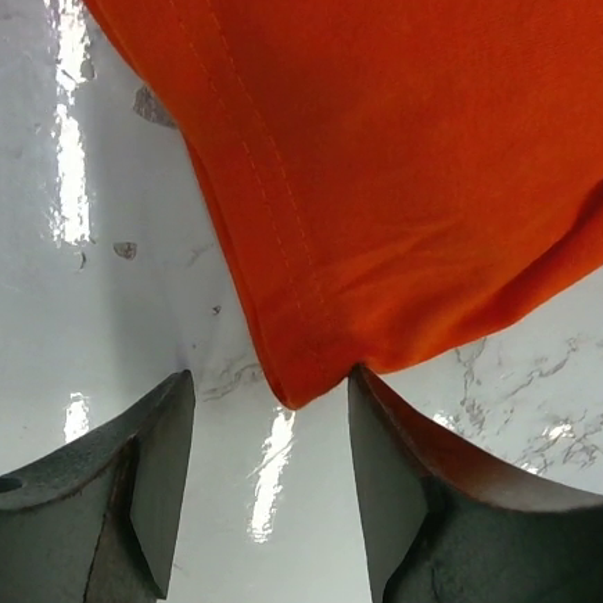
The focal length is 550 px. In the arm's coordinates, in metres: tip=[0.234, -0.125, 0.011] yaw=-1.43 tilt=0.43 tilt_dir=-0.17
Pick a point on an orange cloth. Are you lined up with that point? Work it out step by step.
Orange cloth: pixel (424, 154)
Going straight down, the gripper lands at: (267, 379)
Error right in the picture ≈ 0.036 m
Error up in the picture ≈ 0.061 m
Picture right, in the arm's axes = (cos(yaw), sin(yaw)) = (cos(-1.43), sin(-1.43)) = (0.140, -0.990)
Picture up, in the arm's axes = (-sin(yaw), cos(yaw)) = (0.990, 0.140)
Move = error right × picture right + error up × picture up = 0.036 × (0.140, -0.990) + 0.061 × (0.990, 0.140) = (0.065, -0.027) m
Target = tip + move = (0.234, -0.125) + (0.065, -0.027) = (0.299, -0.152) m
Distance to move = √(0.065² + (-0.027)²) = 0.070 m
Lined up (within 0.02 m)? 0.070 ≥ 0.02, so no
